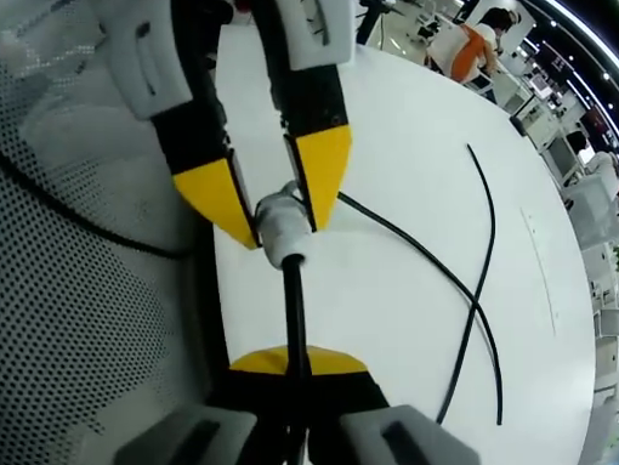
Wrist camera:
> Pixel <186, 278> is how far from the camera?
0.184 m
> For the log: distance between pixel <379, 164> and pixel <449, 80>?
0.577 m
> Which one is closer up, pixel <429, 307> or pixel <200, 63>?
Pixel <200, 63>
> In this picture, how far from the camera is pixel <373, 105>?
0.351 m
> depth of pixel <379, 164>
0.293 m
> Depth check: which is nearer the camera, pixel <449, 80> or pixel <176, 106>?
Pixel <176, 106>
